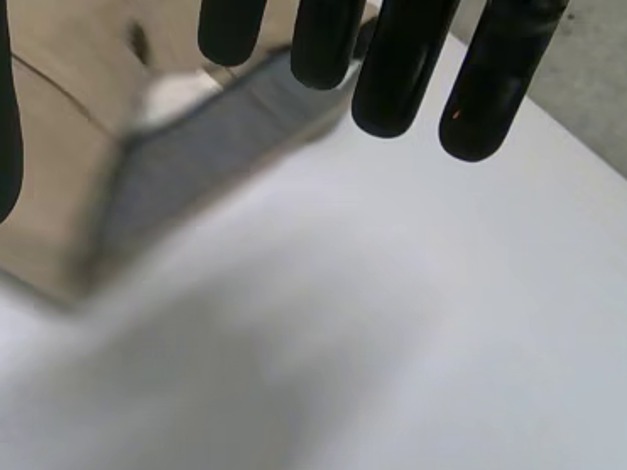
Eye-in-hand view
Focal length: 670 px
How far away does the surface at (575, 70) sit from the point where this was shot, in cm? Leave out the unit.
62.0
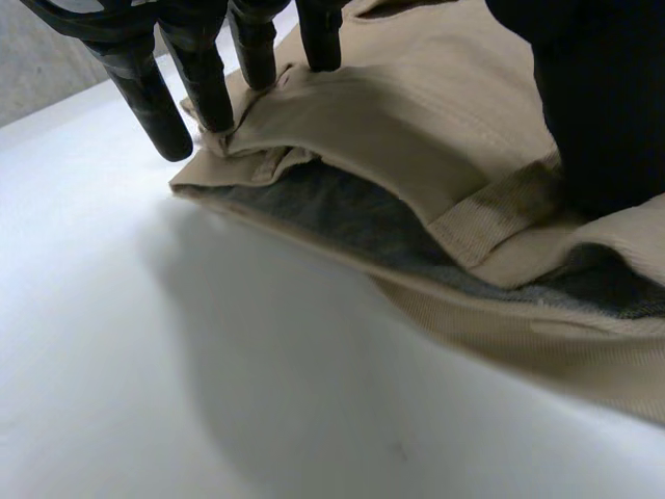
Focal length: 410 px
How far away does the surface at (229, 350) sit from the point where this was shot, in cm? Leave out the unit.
20.5
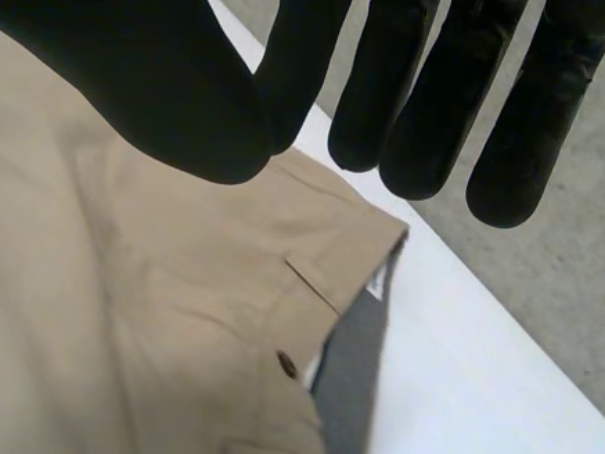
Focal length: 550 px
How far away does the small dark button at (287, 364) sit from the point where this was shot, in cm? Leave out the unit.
38.9
